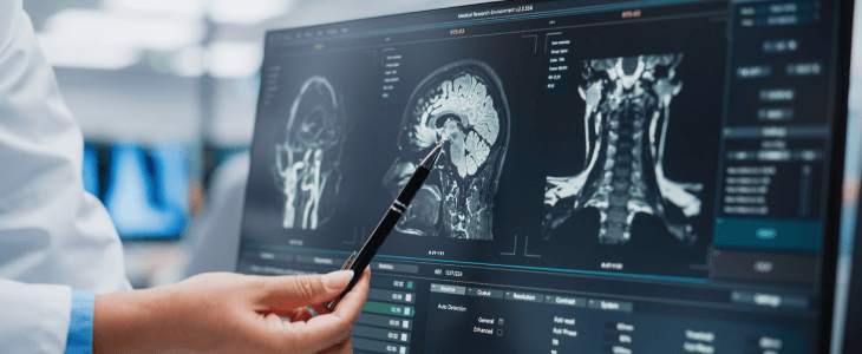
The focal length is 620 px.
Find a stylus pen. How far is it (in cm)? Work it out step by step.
Location: (386, 223)
Endpoints: (328, 309), (442, 143)
Size in the image = √((442 − 328)² + (309 − 143)²) = 201 px
Actual size ≈ 13.0 cm
Distance = focal length × actual size ÷ size in the image = 620 × 13.0 ÷ 201 = 40.1 cm
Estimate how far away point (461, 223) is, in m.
0.417
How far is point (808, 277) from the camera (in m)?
0.322
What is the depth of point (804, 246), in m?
0.324
